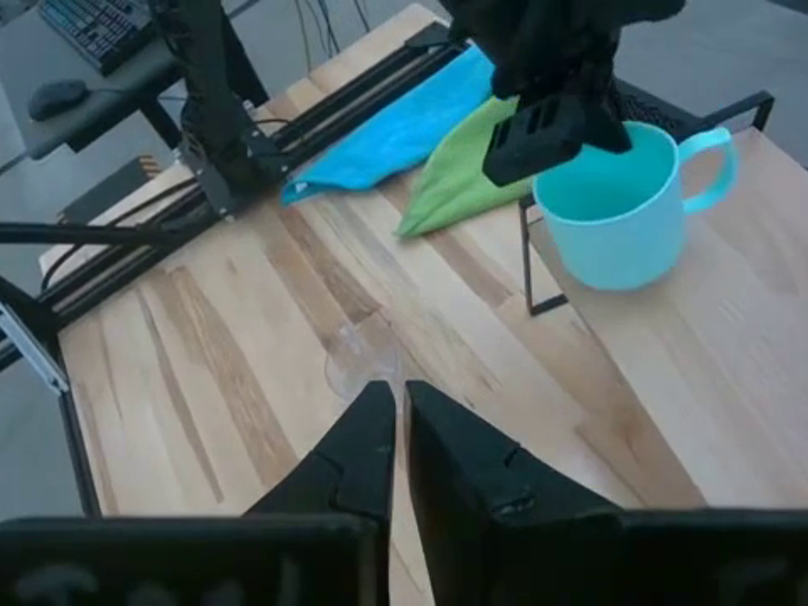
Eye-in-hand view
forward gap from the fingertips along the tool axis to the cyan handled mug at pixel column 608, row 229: 24 cm.
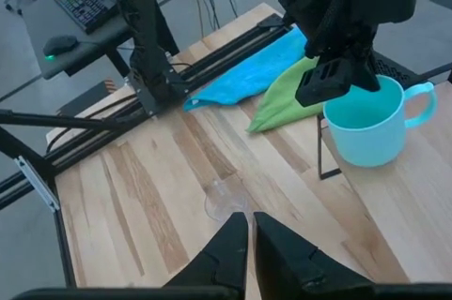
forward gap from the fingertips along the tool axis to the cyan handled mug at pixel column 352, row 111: 30 cm.
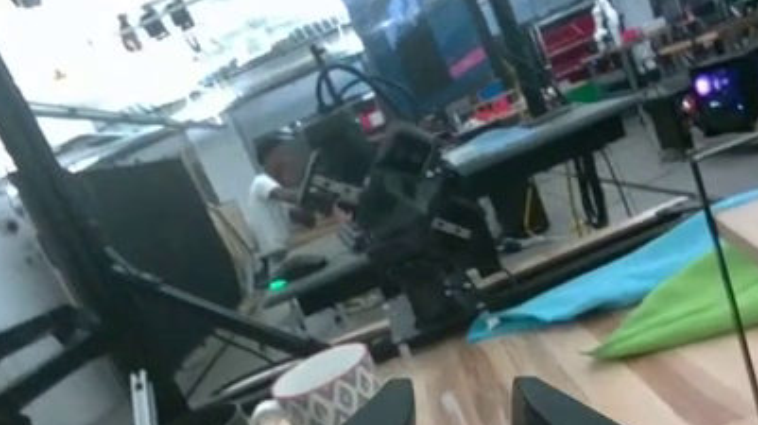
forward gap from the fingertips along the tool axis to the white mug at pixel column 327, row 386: 31 cm.
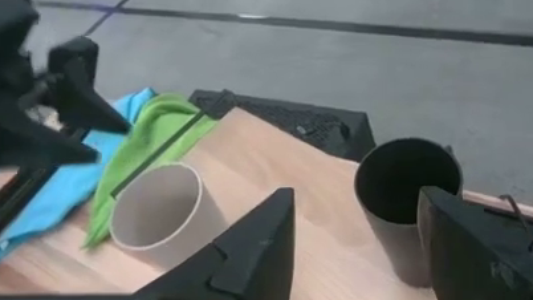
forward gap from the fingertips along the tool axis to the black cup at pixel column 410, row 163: 22 cm.
